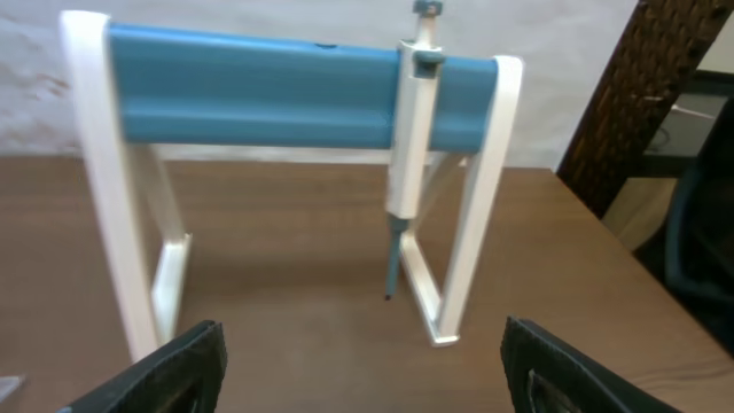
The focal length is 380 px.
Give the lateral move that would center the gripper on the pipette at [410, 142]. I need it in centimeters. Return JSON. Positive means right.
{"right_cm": 2.8}
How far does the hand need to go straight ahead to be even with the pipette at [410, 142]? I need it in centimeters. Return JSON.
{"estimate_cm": 19.0}
